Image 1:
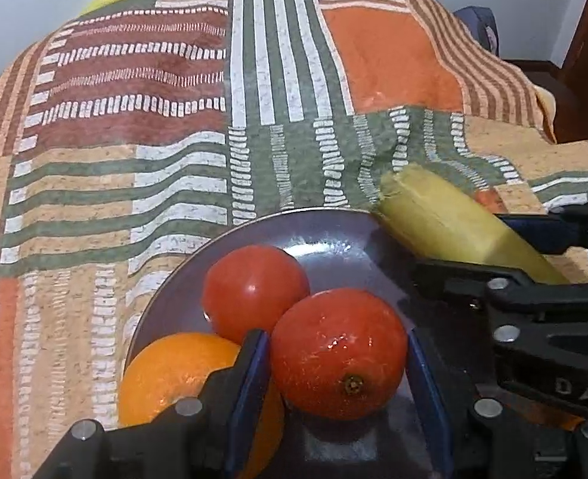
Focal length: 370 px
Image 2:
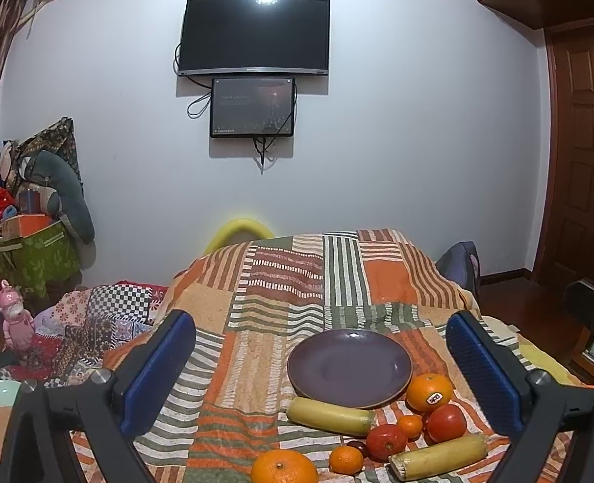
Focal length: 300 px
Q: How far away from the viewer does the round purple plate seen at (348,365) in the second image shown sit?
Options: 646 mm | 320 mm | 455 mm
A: 455 mm
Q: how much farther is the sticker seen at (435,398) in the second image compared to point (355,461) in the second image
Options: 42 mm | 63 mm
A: 63 mm
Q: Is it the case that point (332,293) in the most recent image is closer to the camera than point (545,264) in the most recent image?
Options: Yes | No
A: Yes
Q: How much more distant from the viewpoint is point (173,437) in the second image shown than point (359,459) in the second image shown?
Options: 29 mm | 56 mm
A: 56 mm
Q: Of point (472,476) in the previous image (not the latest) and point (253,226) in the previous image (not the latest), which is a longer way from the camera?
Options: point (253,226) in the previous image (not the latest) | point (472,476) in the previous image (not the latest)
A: point (253,226) in the previous image (not the latest)
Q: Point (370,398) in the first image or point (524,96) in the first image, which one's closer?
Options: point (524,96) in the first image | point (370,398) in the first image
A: point (370,398) in the first image
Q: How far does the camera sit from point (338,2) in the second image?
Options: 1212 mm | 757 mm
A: 1212 mm
